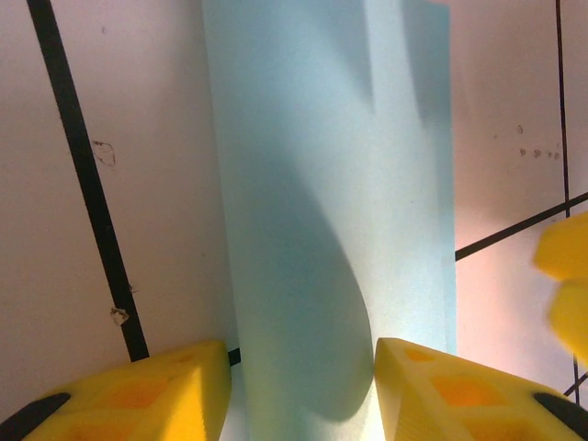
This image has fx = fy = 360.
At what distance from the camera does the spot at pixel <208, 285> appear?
I'd estimate 9.0 centimeters.
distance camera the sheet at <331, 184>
Close to 10.2 centimeters.
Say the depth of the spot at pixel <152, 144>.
8.1 centimeters.
